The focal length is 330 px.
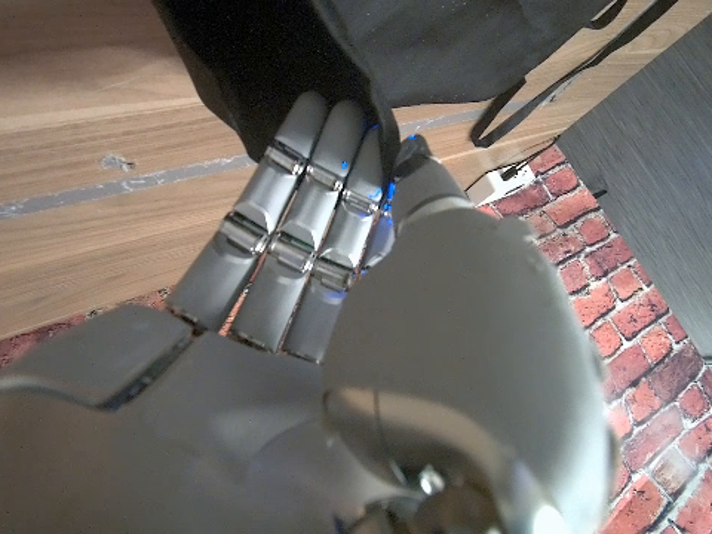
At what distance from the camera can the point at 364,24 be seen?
0.722ft

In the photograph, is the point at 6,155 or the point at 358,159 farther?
the point at 6,155

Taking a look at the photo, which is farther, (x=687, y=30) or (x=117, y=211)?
(x=687, y=30)

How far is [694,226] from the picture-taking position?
1.474 m

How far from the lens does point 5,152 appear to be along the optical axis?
0.632 ft

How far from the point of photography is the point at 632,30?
457 millimetres

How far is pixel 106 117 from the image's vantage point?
208 mm

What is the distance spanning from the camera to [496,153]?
660 millimetres

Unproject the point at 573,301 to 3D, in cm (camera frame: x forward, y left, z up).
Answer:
(76.6, -47.4, -7.3)

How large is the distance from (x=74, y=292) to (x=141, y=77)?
307 mm

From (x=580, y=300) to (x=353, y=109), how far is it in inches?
32.46

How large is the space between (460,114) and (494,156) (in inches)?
10.28

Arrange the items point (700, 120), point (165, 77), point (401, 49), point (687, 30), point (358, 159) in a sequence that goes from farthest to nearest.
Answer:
point (700, 120), point (687, 30), point (401, 49), point (165, 77), point (358, 159)

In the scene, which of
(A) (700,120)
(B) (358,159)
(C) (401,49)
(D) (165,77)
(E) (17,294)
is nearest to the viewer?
(B) (358,159)

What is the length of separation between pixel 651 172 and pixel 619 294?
3.450ft

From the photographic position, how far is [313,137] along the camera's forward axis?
0.118 meters

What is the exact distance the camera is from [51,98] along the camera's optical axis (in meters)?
0.181

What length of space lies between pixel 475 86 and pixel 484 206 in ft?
1.608

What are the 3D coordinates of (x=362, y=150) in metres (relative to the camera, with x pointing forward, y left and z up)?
(0.123, -0.002, 0.039)

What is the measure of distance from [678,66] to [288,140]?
191.3 centimetres

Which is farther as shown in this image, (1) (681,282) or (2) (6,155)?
(1) (681,282)

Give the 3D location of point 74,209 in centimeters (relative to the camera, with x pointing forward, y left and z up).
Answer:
(26.1, 23.7, 4.4)

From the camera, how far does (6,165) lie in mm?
200
